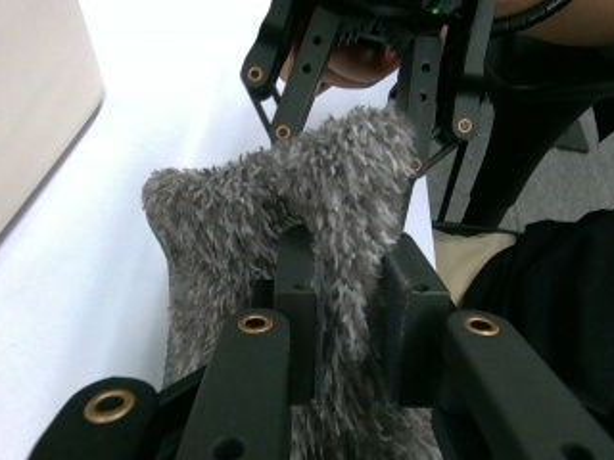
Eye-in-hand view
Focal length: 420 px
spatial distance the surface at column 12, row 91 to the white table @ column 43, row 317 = 13 cm
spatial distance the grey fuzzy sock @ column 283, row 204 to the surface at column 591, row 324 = 32 cm
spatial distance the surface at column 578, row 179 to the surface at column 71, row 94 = 141 cm
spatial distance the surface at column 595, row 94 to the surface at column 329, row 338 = 43 cm
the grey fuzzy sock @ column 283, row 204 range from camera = 10 cm
